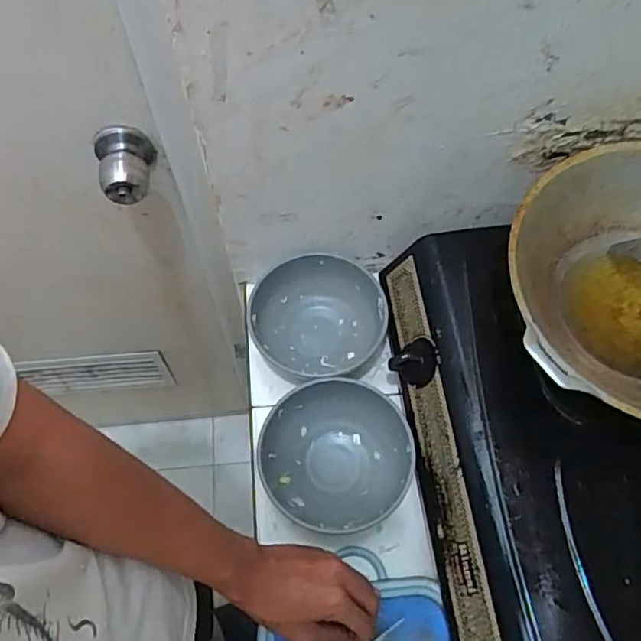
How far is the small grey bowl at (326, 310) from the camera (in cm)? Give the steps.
Edges: (247, 318), (387, 318)
True size ~ 17.2 cm
Apparent size = 387 - 247 = 140 px
Focal length ~ 570 px
Distance = focal length * true size / apparent size = 570 * 17.2 / 140 = 70.0 cm
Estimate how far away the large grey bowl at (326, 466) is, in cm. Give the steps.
Edges: (256, 456), (414, 456)
True size ~ 17.3 cm
Apparent size = 414 - 256 = 158 px
Distance = focal length * true size / apparent size = 570 * 17.3 / 158 = 62.4 cm
